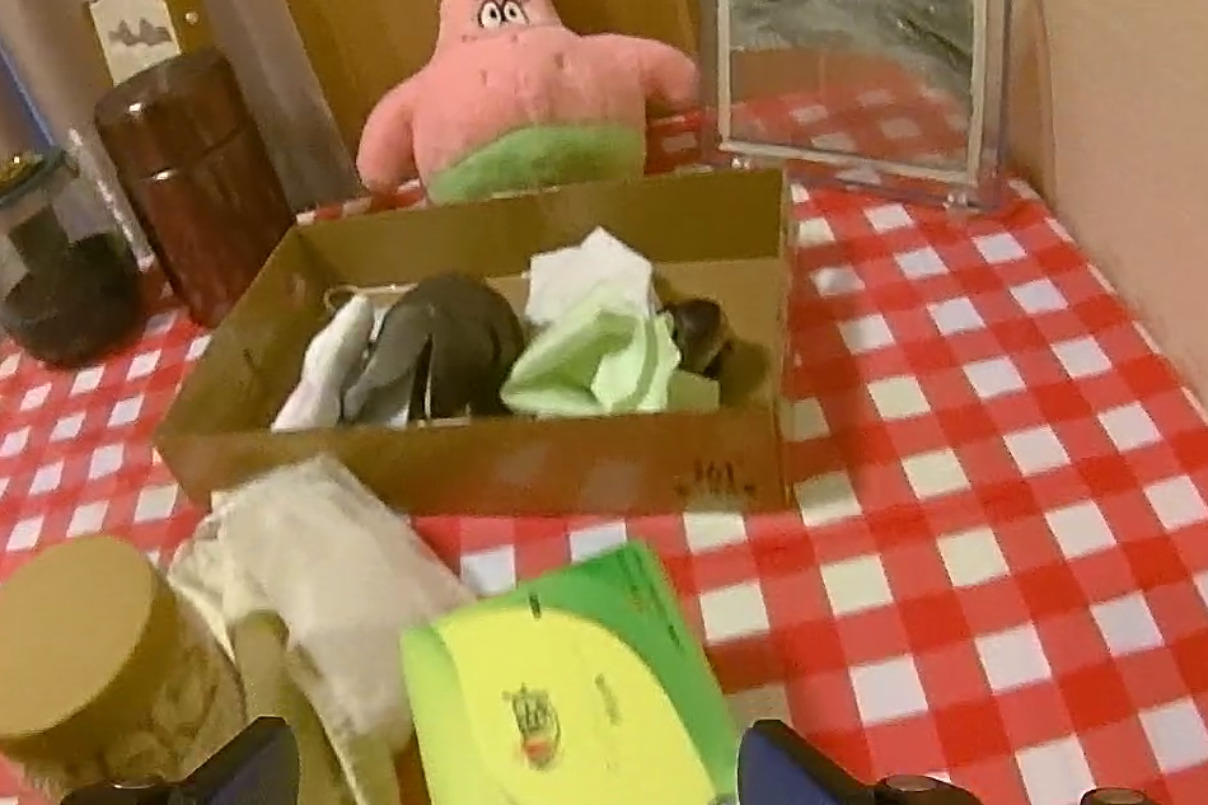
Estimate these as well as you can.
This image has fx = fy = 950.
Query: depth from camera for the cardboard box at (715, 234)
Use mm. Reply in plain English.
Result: From the lens, the cardboard box at (715, 234) is about 556 mm away.
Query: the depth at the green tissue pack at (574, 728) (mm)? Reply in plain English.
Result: The green tissue pack at (574, 728) appears at a camera distance of 283 mm.
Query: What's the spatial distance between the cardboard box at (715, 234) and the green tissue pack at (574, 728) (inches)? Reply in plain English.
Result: The cardboard box at (715, 234) and the green tissue pack at (574, 728) sit about 14.7 in from each other.
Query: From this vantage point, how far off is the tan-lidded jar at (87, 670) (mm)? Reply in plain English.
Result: The tan-lidded jar at (87, 670) appears at a camera distance of 293 mm.
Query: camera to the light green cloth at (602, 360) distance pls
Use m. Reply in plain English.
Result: Looking through the camera, the light green cloth at (602, 360) is about 0.452 m away.
